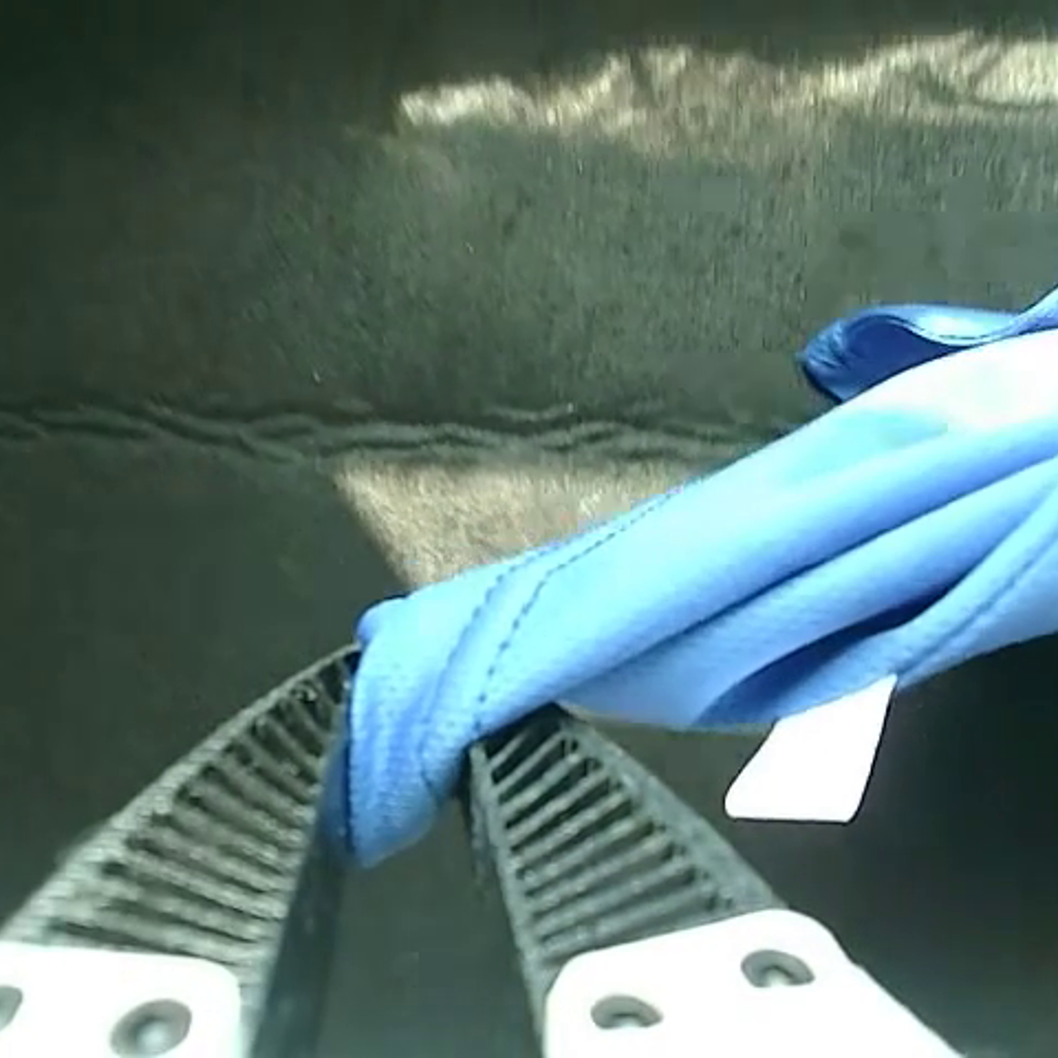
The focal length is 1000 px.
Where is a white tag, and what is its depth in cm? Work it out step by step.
Pixel: (816, 757)
Edge pixels: (767, 735), (870, 766)
Apparent size = √((870 − 767)² + (766 − 735)²) = 108 px
Real size ≈ 2.7 cm
Depth = focal length × real size ÷ apparent size = 1000 × 2.7 ÷ 108 = 25.0 cm
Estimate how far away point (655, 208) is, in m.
0.274
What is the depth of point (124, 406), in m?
0.295
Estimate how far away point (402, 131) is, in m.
0.286
